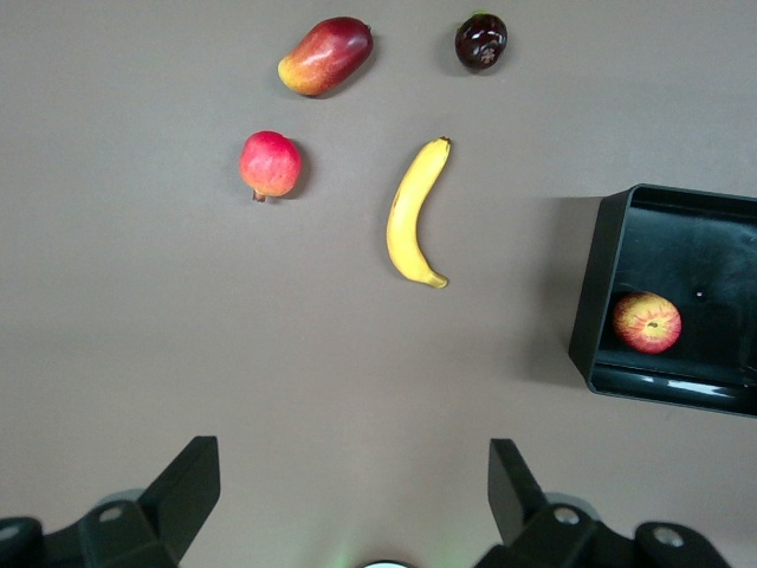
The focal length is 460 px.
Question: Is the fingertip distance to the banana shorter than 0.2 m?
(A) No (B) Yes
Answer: A

